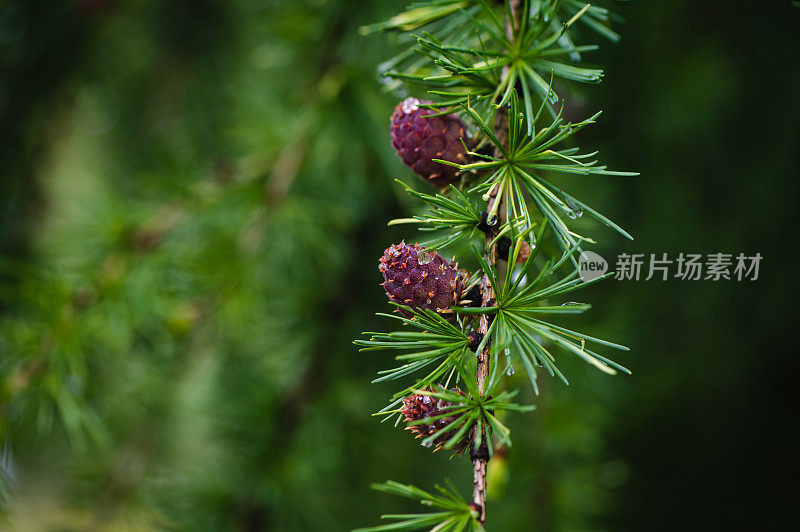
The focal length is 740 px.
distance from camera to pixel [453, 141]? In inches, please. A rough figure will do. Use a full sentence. From the lens, pixel [453, 141] is about 8 in away.
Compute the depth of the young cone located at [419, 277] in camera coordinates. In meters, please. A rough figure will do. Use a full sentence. The camera is separated from the young cone located at [419, 277] by 0.19 m.
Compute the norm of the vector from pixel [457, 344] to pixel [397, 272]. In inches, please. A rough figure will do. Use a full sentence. Measured point to point, pixel [457, 344] and pixel [397, 272] are 1 in apart.
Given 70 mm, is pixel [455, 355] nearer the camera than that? no
